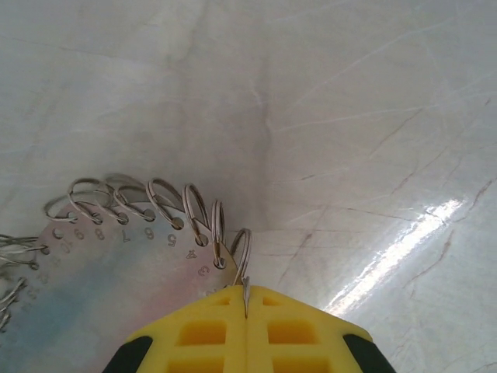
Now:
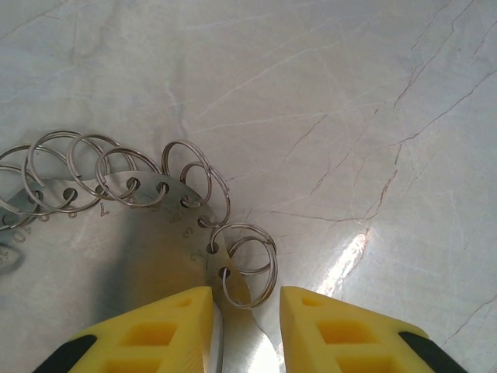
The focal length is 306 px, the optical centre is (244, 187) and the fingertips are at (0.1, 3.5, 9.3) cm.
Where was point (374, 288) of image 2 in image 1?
[450, 289]
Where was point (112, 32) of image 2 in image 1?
[202, 33]
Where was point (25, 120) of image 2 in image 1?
[134, 125]
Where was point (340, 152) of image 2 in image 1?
[433, 150]
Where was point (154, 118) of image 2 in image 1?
[240, 118]
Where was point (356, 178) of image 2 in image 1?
[447, 178]
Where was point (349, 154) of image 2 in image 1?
[444, 152]
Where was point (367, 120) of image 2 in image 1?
[473, 114]
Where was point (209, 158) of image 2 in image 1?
[290, 156]
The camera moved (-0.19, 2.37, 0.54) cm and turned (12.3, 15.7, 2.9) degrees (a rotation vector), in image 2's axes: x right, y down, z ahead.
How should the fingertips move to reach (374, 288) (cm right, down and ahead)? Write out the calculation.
Same point in image 1: (450, 289)
Lens distortion: small
Corrected for the turn = (450, 289) rotated by (-12.3, -15.7, -2.9) degrees = (363, 340)
Disparity in y = 340 - 288 = 52 px
Pixels from centre = 340 - 187 = 153 px
Depth = (focal length * move down - pixels from centre * move ahead) / disparity = (306 * 2.37 - 153 * 0.54) / 52 = (725.22 - 82.62) / 52 = 642.6 / 52 = 12.4 cm
Right of the camera = (x - centre x) * depth / focal length = (374 - 244) * 12.4 / 306 = 5.3 cm
Down from the camera = (y - centre y) * depth / focal length = (288 - 187) * 12.4 / 306 = 4.1 cm
Offset = (right, down, depth) - fingertips = (5.3, 4.1, 12.4) - (0.1, 3.5, 9.3) = (5.2, 0.6, 3.1) cm
Between the fingers? no
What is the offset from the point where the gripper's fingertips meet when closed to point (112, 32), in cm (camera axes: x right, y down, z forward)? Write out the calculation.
Same point in image 1: (202, 33)
Lens distortion: small
Corrected for the turn = (202, 33) rotated by (-12.3, -15.7, -2.9) degrees = (112, 104)
Disparity in y = 104 - 32 = 72 px
Pixels from centre = 104 - 187 = -83 px
Depth = (focal length * move down - pixels from centre * move ahead) / disparity = (306 * 2.37 - (-83) * 0.54) / 72 = (725.22 - (-44.82)) / 72 = 770.04 / 72 = 10.7 cm
Right of the camera = (x - centre x) * depth / focal length = (112 - 244) * 10.7 / 306 = -4.6 cm
Down from the camera = (y - centre y) * depth / focal length = (32 - 187) * 10.7 / 306 = -5.4 cm
Offset = (right, down, depth) - fingertips = (-4.6, -5.4, 10.7) - (0.1, 3.5, 9.3) = (-4.7, -8.9, 1.4) cm
Between the fingers? no
